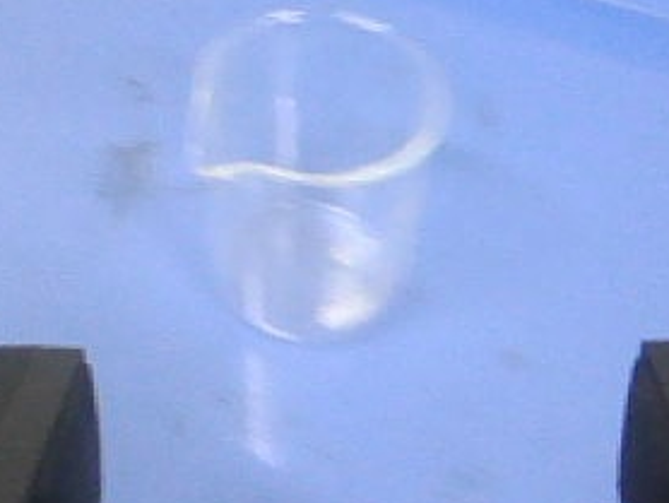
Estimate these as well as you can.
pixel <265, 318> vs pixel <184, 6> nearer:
pixel <265, 318>
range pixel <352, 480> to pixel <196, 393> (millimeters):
38
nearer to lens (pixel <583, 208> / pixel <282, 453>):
pixel <282, 453>
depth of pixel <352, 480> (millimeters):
249
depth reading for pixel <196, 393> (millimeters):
258
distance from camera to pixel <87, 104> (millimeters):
306
